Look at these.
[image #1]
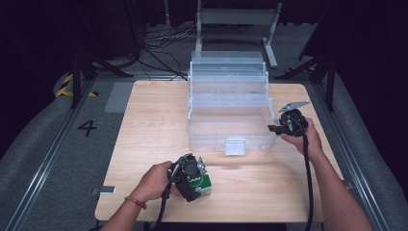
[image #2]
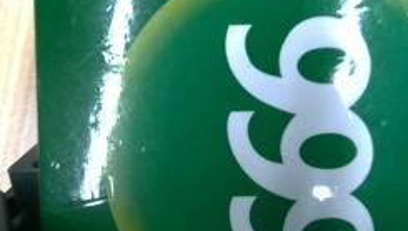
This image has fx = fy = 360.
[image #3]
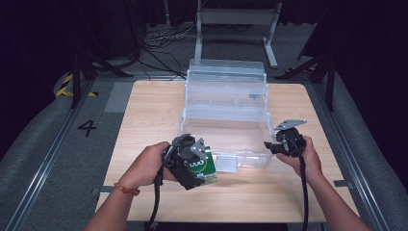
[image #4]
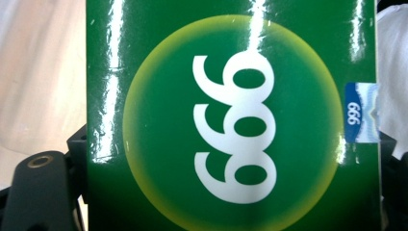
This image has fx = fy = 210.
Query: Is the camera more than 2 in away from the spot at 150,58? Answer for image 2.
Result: Yes
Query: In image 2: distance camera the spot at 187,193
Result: 2.4 in
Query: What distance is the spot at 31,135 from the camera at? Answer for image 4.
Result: 9.7 in
